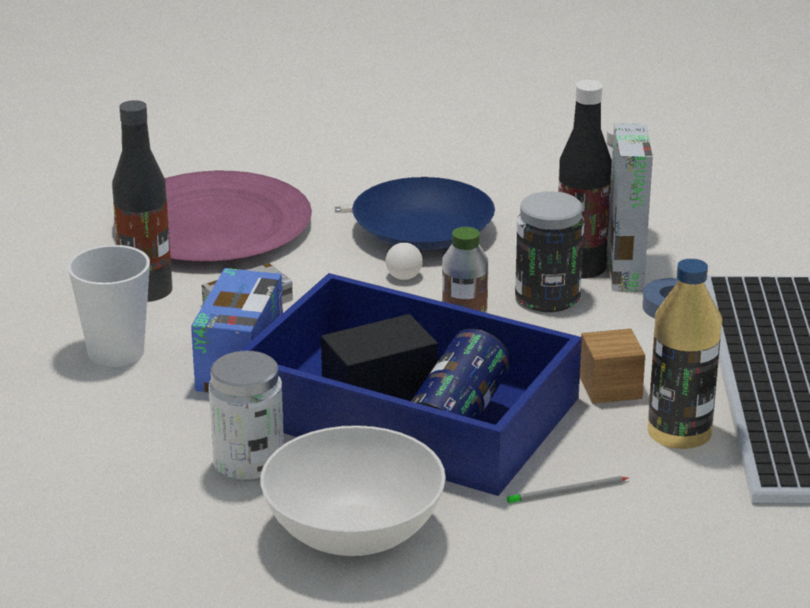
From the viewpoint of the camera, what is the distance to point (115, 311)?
212.9cm

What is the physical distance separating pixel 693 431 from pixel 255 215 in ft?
2.27

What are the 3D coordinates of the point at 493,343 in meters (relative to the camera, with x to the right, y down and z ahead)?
(0.090, 0.040, 2.046)

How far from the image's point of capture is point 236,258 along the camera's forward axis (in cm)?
234.8

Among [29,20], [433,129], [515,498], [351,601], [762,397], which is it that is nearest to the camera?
[351,601]

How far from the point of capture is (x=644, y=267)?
2.30 m

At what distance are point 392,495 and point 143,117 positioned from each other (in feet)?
1.78

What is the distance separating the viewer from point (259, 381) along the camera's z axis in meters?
1.93

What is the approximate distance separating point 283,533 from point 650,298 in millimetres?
572

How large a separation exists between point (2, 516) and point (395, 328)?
44.1 cm

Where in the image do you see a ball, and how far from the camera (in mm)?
(403,261), 2312 mm

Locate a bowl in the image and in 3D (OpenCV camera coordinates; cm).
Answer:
(422, 210), at (2.1, -11.5, 248.0)

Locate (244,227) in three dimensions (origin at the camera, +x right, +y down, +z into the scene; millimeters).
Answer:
(-195, -93, 2445)

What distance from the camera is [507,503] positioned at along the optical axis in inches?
76.86

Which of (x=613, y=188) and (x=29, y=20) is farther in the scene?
(x=29, y=20)

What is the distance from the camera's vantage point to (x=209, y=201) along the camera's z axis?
8.221 feet

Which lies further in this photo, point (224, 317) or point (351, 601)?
point (224, 317)

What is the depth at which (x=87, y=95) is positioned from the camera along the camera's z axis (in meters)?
2.80

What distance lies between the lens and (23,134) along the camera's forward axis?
2687 millimetres
